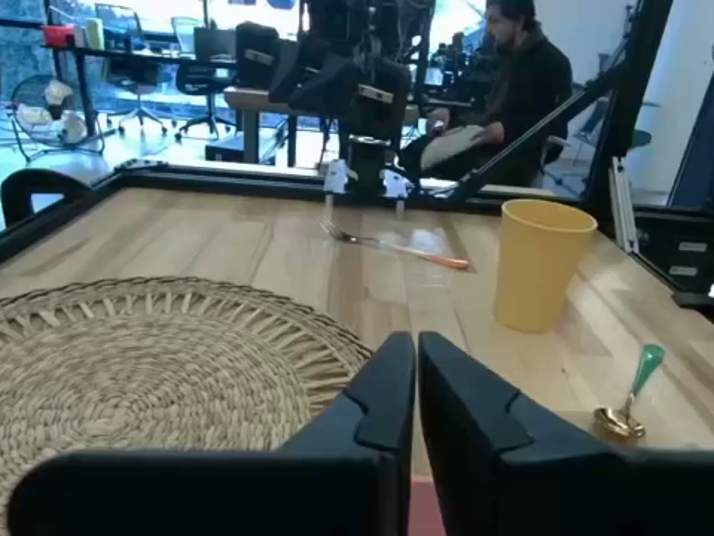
**Need to know: does aligning with the cup at pixel (546, 231) require a leftward move of the jaws? Yes or no?**
No

**In gripper-forward terms, how far away is the cup at pixel (546, 231) from the tips? No need to be exact.**
~11 in

